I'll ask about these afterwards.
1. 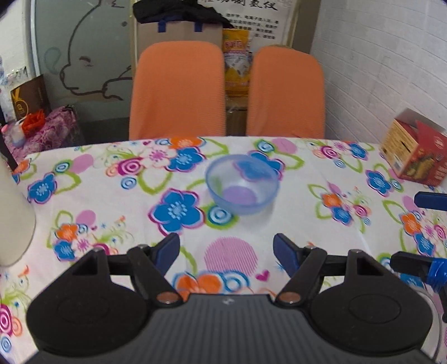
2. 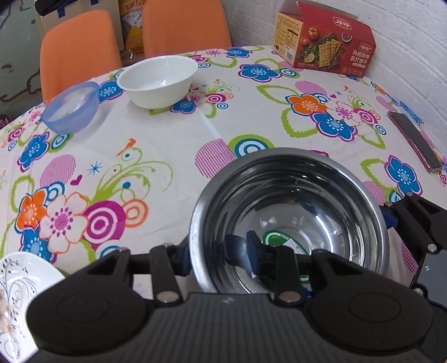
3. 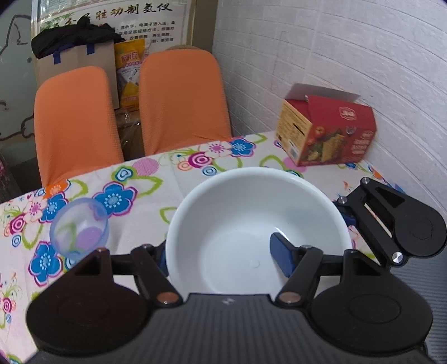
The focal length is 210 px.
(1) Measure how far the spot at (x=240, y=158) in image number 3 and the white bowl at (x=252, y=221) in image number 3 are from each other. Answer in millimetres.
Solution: 294 mm
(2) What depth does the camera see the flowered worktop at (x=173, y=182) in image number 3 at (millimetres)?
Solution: 364 mm
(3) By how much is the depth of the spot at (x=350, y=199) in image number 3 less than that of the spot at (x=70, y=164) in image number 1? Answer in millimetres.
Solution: 197 mm
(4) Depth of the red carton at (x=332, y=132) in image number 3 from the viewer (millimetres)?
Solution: 390 mm
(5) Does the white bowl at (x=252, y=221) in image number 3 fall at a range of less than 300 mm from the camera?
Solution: Yes
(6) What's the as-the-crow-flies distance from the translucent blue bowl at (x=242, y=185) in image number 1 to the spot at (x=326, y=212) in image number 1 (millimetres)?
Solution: 144 mm
